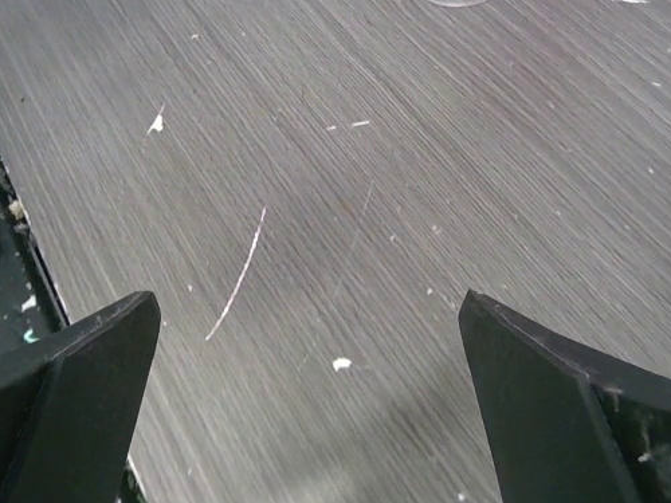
### How much distance separates the camera from the point at column 43, row 427? No need to be exact. Write numbers in words.
Nine centimetres

### How much distance separates the camera from the point at column 301, row 27? No need to be exact. Write numbers in words.
Thirty-four centimetres

### How much distance separates the camera from the point at column 426, row 360? No need to be exact. Write numbers in words.
Twenty-six centimetres

### How much distance separates the camera from the point at column 379, row 223? No need to be exact. Write numbers in words.
Twenty-eight centimetres

### How much distance separates the camera from the point at column 651, row 20? No need to be exact. Write numbers in words.
Thirty-one centimetres

